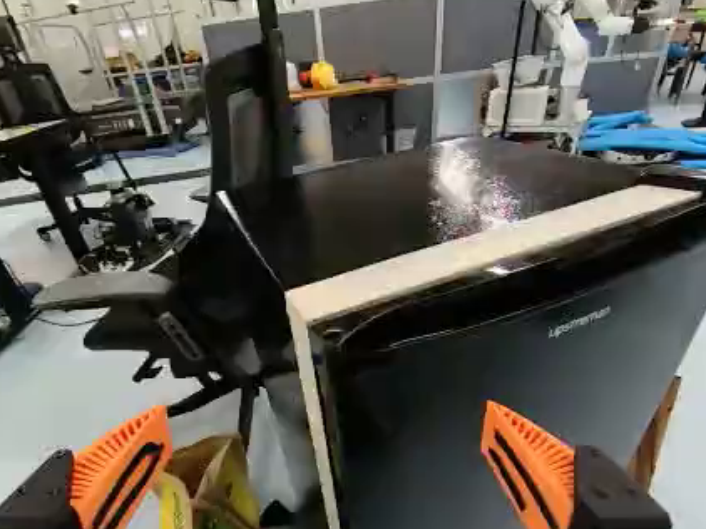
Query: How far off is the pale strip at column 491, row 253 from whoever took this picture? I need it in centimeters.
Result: Estimated at 34.3 cm.
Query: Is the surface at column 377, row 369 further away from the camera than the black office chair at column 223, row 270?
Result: Nope
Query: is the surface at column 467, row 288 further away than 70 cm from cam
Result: Nope
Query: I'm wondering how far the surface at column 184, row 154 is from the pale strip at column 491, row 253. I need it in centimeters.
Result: Close to 517.6 cm.
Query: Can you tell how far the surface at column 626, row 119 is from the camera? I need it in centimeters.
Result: Somewhere near 336.3 cm.
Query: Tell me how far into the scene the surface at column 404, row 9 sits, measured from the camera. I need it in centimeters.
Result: The camera is 303.8 cm from the surface at column 404, row 9.
